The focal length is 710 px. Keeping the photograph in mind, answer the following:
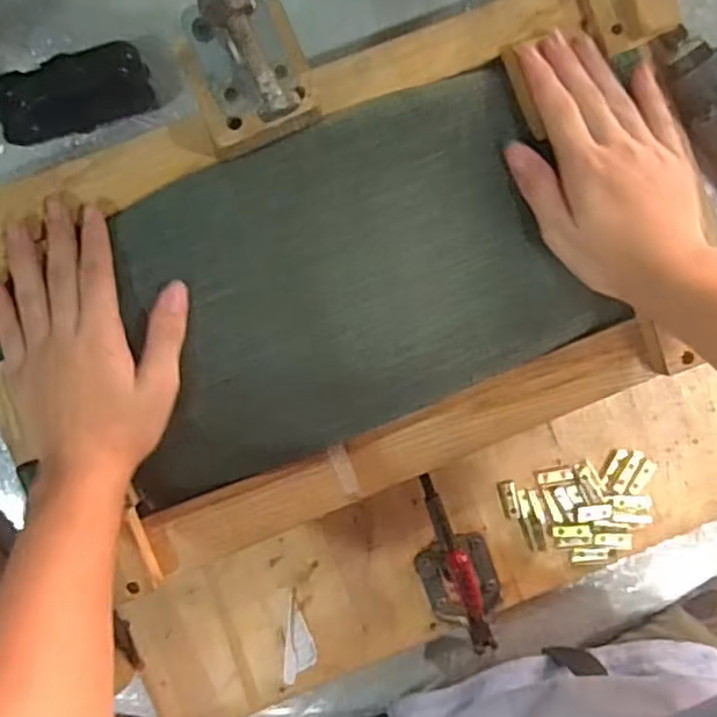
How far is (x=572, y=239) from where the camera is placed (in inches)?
17.80

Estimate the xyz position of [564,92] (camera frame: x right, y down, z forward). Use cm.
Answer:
(13.2, -17.1, 45.5)

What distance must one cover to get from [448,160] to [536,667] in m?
0.370

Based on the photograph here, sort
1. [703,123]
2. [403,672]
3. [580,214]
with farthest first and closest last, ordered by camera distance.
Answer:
[403,672] → [703,123] → [580,214]

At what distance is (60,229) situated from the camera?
0.462 m

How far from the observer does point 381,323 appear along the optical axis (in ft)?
1.531

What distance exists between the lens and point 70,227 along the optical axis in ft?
1.515

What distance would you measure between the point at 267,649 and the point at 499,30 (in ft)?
1.586

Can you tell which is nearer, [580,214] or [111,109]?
[580,214]

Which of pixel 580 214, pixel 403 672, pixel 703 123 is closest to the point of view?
pixel 580 214

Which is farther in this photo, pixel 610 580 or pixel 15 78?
pixel 610 580

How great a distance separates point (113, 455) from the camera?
0.430m

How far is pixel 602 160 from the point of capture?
17.53 inches

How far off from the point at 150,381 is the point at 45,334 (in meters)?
0.074

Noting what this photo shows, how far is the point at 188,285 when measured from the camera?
464 millimetres

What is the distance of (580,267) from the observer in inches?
18.11

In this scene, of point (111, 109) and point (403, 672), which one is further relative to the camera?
point (403, 672)

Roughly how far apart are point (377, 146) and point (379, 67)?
2.62 inches

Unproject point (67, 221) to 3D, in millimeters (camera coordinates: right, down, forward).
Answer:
(-192, -91, 463)

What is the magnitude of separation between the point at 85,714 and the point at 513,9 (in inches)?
19.21

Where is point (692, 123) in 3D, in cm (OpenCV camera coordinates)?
(24.8, -17.5, 52.9)

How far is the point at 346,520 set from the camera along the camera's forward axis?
21.51 inches

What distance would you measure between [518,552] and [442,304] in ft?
0.705
